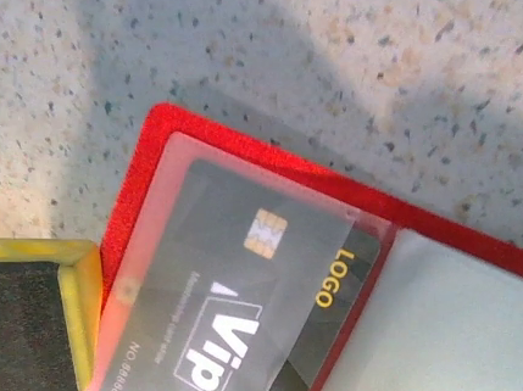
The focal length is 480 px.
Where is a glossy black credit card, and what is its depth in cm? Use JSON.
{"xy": [249, 291], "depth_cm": 13.1}
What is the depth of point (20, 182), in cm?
18.2
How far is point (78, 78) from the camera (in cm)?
16.8
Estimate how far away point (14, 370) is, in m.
0.097
